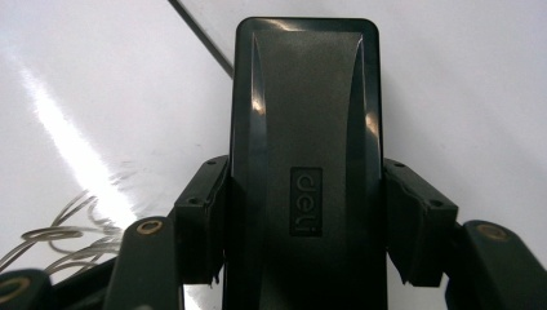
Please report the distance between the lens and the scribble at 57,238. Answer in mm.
112 mm.
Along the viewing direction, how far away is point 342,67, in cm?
I'd say 8 cm.
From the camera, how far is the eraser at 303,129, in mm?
I'd estimate 81 mm.
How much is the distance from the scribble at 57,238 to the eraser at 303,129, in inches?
4 in
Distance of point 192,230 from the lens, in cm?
6 cm.
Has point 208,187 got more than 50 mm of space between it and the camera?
Yep.
